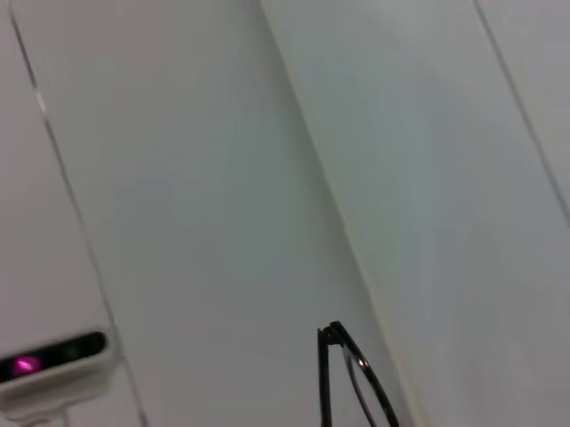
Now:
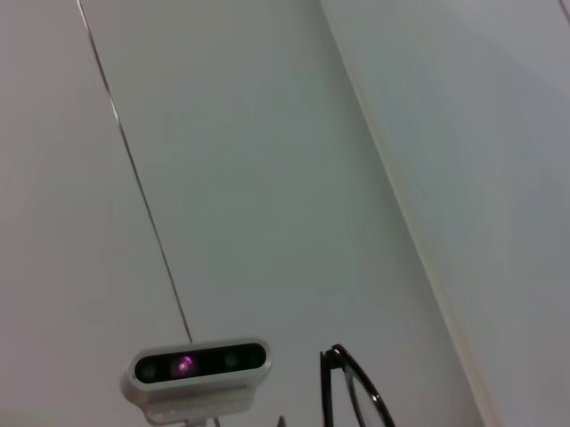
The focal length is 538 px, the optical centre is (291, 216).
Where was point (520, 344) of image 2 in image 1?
[458, 347]
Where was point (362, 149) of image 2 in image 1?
[306, 155]
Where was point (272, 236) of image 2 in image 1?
[217, 244]
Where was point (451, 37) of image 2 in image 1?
[387, 50]
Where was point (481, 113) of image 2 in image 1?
[417, 125]
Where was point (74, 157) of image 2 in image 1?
[6, 167]
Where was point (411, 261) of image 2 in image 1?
[356, 266]
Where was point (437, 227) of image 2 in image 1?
[380, 233]
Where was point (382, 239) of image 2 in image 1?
[327, 245]
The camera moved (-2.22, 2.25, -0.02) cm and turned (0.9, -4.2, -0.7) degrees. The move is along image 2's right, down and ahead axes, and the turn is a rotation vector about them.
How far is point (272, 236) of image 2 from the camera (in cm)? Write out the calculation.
Match in image 1: (217, 244)
Lens distortion: small
Without the rotation = (217, 244) rotated by (-0.9, 4.2, 0.7) degrees = (256, 252)
Shift in x = 256 - 272 = -16 px
Pixels from centre = 256 - 291 = -35 px
Depth = (focal length * move right - pixels from centre * move ahead) / shift = (538 * (-2.22) - (-35) * (-0.02)) / (-16) = (-1194.36 - 0.7) / (-16) = -1195.06 / (-16) = 74.7 cm
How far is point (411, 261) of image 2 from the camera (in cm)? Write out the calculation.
Match in image 1: (356, 266)
Lens distortion: small
Without the rotation = (356, 266) rotated by (-0.9, 4.2, 0.7) degrees = (396, 276)
Shift in x = 396 - 411 = -15 px
Pixels from centre = 396 - 291 = 105 px
Depth = (focal length * move right - pixels from centre * move ahead) / shift = (538 * (-2.22) - 105 * (-0.02)) / (-15) = (-1194.36 - (-2.1)) / (-15) = -1192.26 / (-15) = 79.5 cm
